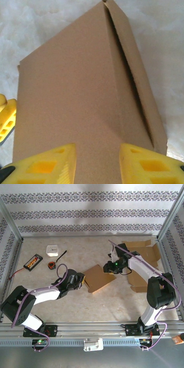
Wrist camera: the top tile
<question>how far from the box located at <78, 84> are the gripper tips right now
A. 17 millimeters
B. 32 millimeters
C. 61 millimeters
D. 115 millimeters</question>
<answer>C.</answer>
